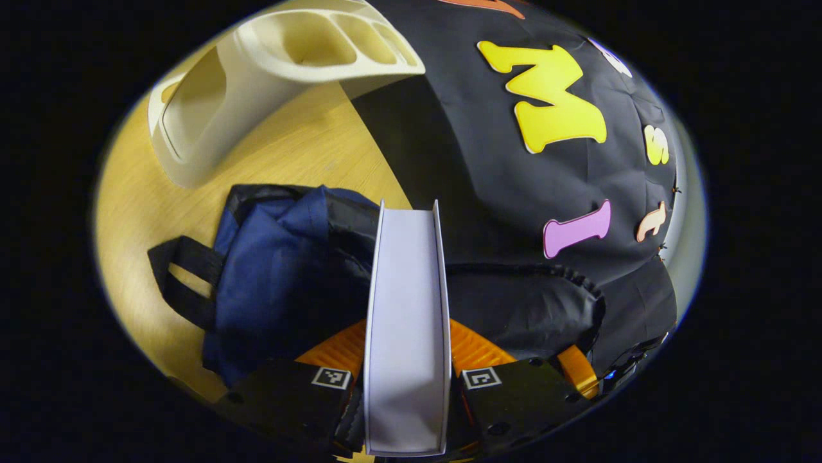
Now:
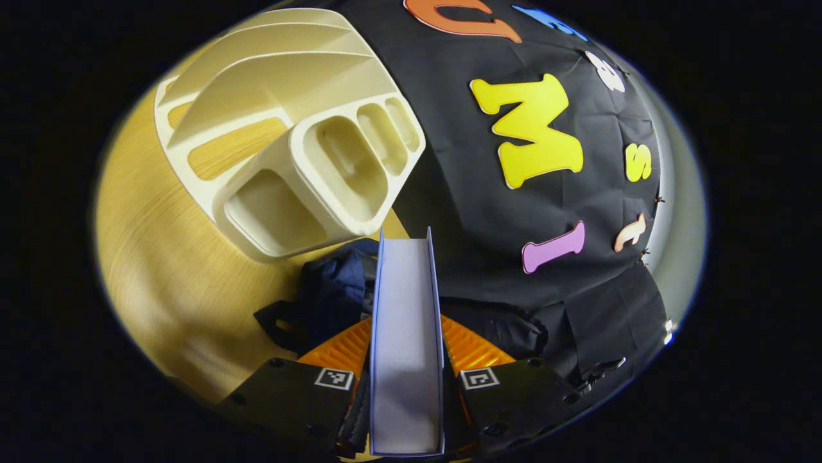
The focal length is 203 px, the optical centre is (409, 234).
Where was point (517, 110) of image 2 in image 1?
[531, 72]
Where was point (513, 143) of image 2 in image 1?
[530, 103]
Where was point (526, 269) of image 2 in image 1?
[547, 252]
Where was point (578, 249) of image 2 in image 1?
[603, 233]
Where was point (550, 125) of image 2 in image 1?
[567, 89]
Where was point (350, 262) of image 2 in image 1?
[306, 197]
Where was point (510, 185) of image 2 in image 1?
[529, 149]
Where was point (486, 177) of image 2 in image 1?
[502, 137]
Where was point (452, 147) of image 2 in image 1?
[461, 101]
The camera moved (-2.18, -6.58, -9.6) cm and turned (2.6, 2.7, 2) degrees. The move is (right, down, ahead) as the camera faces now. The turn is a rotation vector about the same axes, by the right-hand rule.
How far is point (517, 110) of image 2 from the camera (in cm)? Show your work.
In image 1: (531, 72)
Lens distortion: too large to triangulate
Depth by eye ~ 36.8 cm
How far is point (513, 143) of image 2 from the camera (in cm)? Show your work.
In image 1: (530, 103)
Lens distortion: too large to triangulate
Depth by eye ~ 43.4 cm
